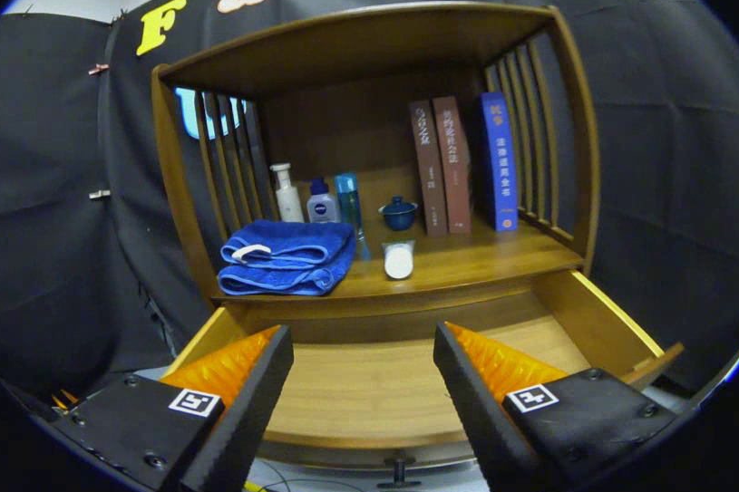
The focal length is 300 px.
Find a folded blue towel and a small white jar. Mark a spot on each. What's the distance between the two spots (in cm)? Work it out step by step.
Folded blue towel: at (288, 257), depth ≈ 38.4 cm
Small white jar: at (398, 259), depth ≈ 37.7 cm
Difference across the image ≈ 14.5 cm
Depth difference = 38.4 − 37.7 = 0.7 cm
Distance = √(difference across the image² + depth difference²) = √(14.5² + 0.7²) = 14.5 cm
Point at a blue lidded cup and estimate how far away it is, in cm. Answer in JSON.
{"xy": [400, 213], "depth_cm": 54.9}
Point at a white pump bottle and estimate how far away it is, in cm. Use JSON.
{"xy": [286, 193], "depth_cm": 54.8}
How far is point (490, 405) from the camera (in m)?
0.066
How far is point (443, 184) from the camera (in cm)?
49.6
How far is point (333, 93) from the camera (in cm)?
60.9
